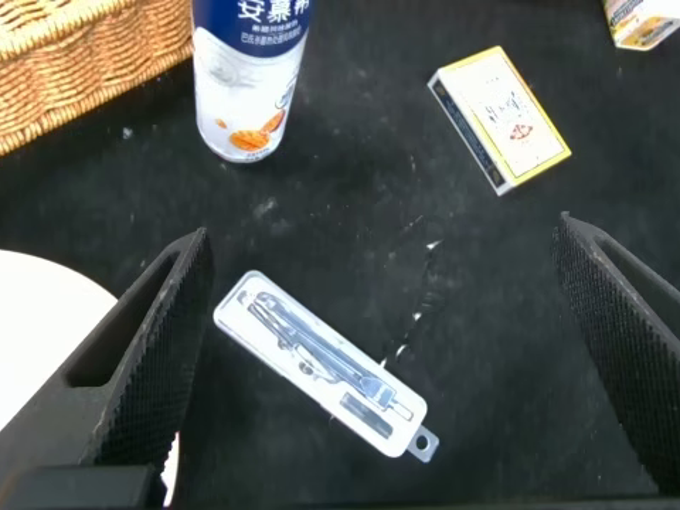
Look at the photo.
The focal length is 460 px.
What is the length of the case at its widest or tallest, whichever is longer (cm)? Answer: 12.7
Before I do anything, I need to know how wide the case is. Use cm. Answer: 3.6
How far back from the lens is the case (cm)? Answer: 24.5
